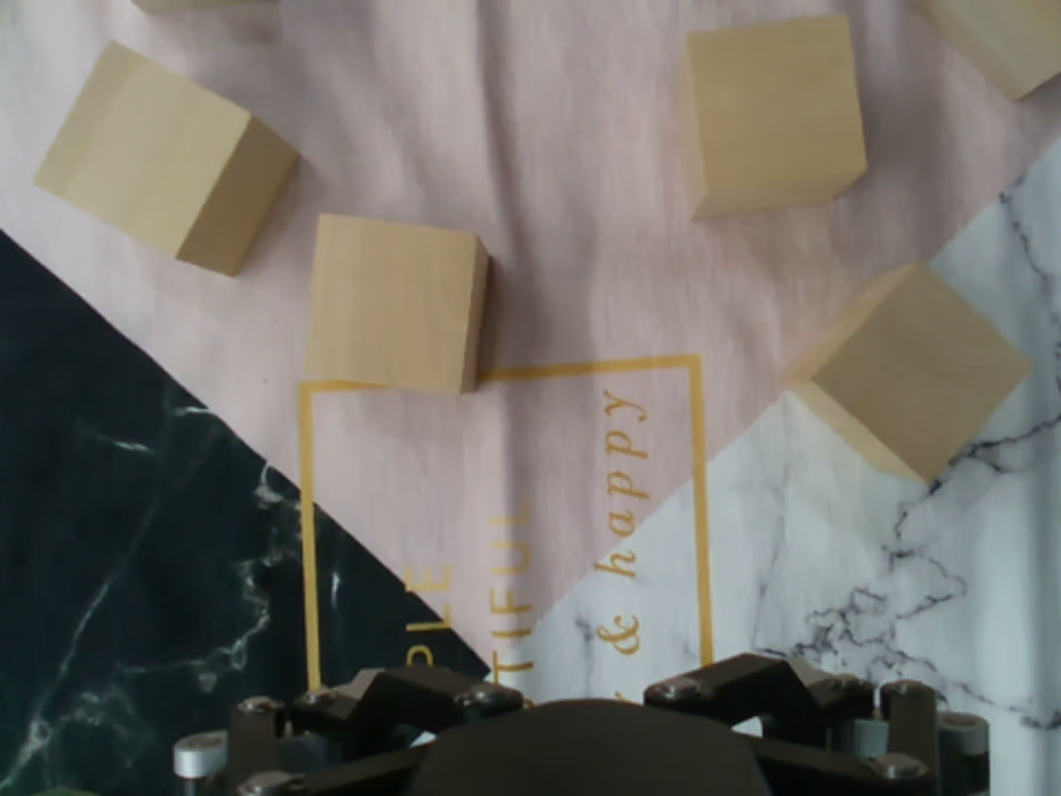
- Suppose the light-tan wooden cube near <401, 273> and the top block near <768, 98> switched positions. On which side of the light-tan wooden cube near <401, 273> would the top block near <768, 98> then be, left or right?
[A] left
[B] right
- A
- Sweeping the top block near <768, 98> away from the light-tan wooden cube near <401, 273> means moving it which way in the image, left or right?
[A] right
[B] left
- A
